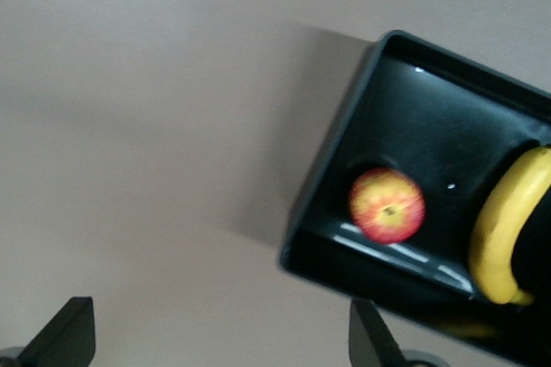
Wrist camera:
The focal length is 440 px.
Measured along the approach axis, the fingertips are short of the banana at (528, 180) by 27.8 cm.
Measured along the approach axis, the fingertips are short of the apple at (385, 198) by 26.4 cm.
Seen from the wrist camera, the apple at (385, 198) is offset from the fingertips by 14.5 cm to the right.
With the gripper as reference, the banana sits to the right.
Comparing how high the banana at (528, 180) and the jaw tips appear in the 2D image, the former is higher.
